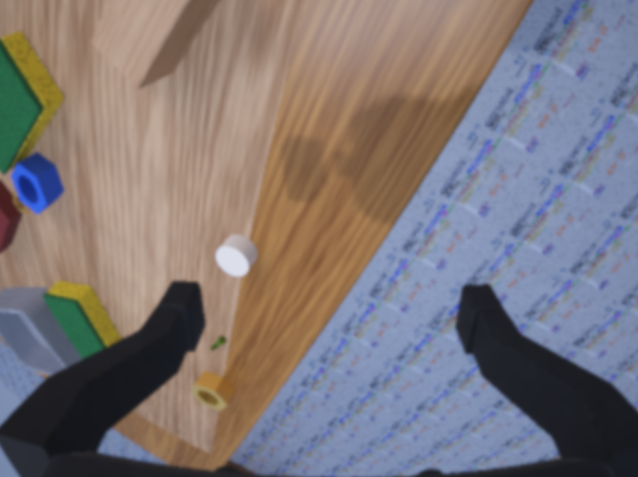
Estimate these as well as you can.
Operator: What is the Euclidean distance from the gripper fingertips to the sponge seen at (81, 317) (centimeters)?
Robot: About 29.5 cm from the sponge seen at (81, 317).
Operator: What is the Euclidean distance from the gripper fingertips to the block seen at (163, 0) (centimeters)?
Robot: About 14.2 cm from the block seen at (163, 0).
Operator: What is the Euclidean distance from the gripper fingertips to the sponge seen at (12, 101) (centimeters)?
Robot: About 24.7 cm from the sponge seen at (12, 101).
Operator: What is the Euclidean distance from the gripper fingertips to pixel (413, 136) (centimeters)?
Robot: About 9.0 cm from pixel (413, 136).
